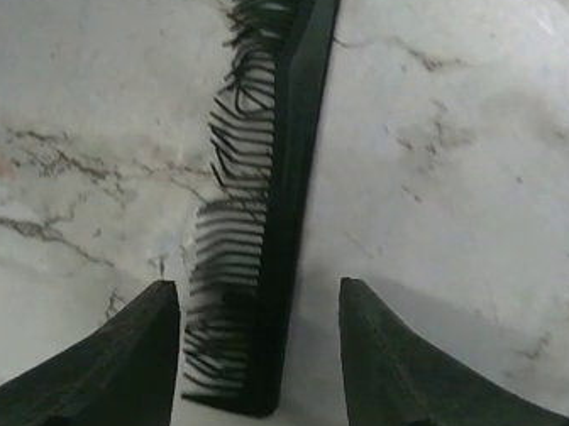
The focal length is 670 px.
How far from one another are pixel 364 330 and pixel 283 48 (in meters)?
0.069

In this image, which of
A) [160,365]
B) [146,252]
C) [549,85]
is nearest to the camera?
[160,365]

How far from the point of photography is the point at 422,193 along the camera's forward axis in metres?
0.153

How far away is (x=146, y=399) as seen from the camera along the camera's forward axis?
4.24 inches

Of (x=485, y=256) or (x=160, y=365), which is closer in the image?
(x=160, y=365)

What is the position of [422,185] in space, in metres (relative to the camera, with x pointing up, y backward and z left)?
(0.006, -0.152, -0.032)

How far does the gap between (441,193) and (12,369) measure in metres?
0.120

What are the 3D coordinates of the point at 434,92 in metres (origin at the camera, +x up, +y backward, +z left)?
(0.027, -0.147, -0.033)

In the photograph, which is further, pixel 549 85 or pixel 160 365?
pixel 549 85

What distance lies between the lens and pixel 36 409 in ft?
0.260

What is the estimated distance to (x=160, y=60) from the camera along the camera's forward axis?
0.499 feet

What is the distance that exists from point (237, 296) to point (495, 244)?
62 mm

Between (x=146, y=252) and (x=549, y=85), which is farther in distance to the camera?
(x=146, y=252)

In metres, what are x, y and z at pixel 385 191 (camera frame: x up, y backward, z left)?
(0.005, -0.154, -0.023)

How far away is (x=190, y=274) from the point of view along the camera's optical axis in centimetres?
16.4

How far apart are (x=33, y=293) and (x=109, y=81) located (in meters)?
0.059

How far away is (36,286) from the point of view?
0.170 metres

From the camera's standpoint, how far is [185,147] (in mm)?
157

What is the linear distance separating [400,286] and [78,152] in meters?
0.084

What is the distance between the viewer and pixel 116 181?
0.161 metres

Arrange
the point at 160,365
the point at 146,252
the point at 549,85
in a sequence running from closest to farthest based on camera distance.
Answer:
the point at 160,365 < the point at 549,85 < the point at 146,252

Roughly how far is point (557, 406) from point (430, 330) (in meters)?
0.037

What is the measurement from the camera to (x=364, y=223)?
0.512ft
